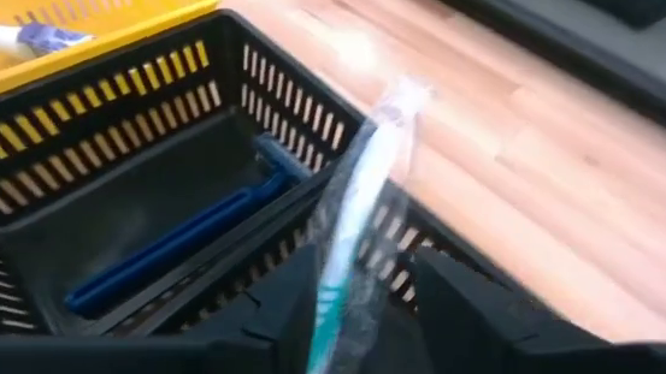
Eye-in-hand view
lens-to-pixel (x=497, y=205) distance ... 8 inches
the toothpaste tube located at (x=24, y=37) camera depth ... 9 inches
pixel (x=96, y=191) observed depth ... 8 inches
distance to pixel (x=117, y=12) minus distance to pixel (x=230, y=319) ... 8 inches
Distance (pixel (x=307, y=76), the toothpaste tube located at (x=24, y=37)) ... 7 inches
